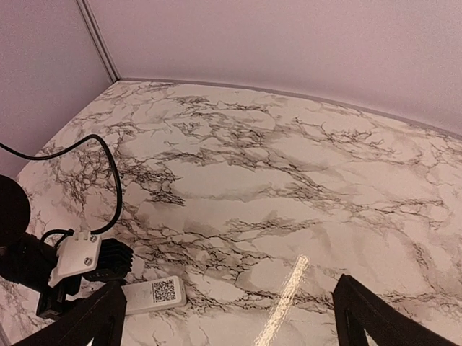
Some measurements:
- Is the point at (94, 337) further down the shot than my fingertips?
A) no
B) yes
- B
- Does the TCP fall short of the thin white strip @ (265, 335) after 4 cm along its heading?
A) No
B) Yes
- B
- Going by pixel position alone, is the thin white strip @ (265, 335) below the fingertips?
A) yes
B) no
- A
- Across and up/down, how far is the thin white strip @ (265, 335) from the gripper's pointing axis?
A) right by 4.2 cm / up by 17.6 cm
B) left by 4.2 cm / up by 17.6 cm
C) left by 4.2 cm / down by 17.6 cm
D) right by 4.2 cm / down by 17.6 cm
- D
